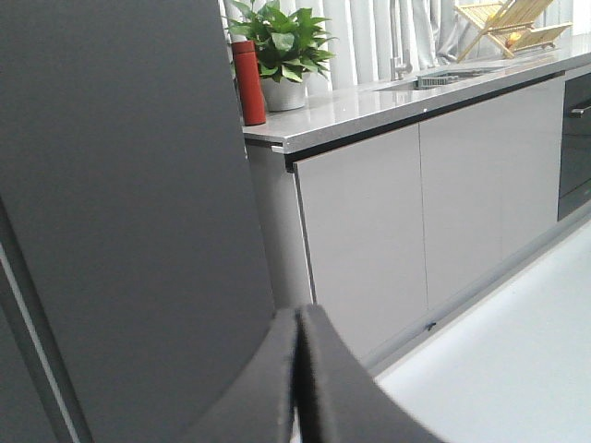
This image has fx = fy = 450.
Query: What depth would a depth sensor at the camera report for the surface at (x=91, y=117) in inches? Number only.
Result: 26.8
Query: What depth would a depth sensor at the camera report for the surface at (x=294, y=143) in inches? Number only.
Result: 46.7
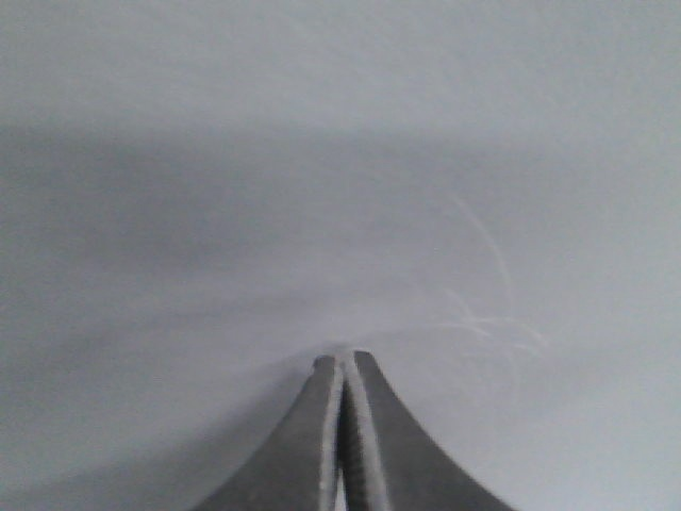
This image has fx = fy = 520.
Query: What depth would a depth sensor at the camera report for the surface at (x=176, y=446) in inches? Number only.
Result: 4.0
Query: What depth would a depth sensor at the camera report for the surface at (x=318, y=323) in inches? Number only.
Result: 4.5
